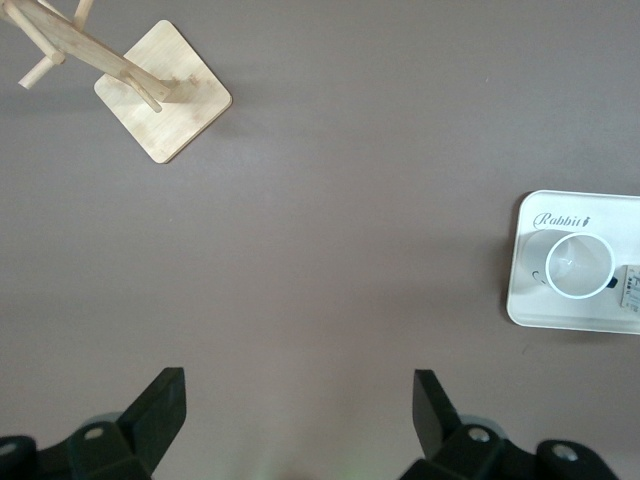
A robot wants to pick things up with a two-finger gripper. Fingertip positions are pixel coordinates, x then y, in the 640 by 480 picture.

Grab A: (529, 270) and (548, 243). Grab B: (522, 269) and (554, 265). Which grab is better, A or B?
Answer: B

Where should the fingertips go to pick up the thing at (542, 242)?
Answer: [[527, 277], [551, 264]]

